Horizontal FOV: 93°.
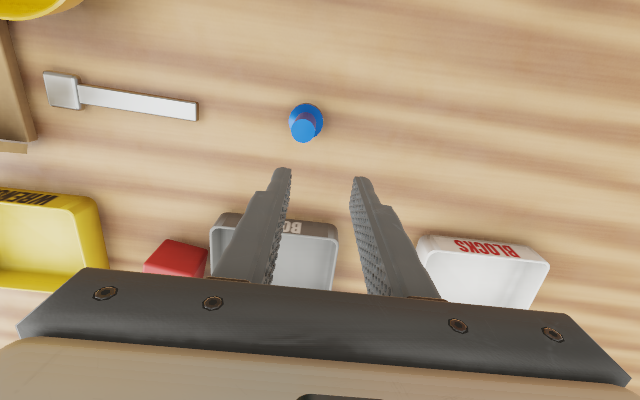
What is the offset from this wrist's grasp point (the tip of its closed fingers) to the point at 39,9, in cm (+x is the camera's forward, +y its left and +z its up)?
(1.8, 21.1, 13.5)

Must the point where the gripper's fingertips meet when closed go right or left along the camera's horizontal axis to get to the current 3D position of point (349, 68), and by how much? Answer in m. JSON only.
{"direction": "right", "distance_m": 0.025}

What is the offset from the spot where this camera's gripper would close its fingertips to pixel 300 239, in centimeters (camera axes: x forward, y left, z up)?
(12.8, 2.2, -5.2)

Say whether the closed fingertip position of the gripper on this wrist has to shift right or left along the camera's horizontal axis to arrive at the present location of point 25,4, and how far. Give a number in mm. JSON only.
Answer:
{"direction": "left", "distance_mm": 225}

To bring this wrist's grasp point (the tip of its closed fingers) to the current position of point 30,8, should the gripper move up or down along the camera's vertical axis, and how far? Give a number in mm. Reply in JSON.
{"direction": "up", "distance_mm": 136}

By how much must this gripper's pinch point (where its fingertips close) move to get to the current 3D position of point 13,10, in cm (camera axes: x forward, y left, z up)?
(0.8, 22.1, 12.8)

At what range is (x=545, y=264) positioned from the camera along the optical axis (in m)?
0.309

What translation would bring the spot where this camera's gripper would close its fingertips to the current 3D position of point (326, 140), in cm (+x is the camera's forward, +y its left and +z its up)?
(8.6, -0.6, 5.0)

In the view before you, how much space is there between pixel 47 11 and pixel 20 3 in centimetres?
5.2

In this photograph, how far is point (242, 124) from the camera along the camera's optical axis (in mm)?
289

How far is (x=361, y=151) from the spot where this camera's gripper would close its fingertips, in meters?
0.107

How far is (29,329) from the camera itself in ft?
0.192

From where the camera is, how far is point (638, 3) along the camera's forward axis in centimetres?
24.5

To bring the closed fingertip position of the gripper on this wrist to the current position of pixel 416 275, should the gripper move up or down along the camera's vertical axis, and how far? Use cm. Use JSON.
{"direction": "down", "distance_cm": 3.5}

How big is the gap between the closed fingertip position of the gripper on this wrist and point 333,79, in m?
0.120

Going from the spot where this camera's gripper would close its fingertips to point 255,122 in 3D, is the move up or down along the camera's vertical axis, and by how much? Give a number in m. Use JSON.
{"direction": "up", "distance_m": 0.066}

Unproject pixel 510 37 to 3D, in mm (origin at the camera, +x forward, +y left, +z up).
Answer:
(256, -162, 138)

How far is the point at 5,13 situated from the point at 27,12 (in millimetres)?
12

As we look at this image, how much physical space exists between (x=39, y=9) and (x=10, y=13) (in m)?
0.021

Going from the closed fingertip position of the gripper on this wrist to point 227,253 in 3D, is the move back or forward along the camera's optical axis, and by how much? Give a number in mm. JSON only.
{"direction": "back", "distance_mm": 103}
